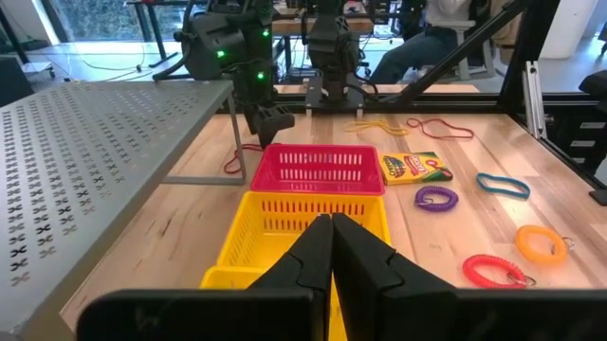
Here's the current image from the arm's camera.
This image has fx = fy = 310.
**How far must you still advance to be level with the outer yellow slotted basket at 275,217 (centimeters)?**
~22.4 centimetres

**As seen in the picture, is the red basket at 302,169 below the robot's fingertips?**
Nope

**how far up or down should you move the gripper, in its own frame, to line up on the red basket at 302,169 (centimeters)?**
Down: 9.2 centimetres

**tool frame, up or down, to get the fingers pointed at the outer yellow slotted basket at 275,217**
Down

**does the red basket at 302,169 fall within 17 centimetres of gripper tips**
Nope

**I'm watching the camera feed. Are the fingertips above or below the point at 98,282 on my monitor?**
Above

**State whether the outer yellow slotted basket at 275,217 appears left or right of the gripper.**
Left

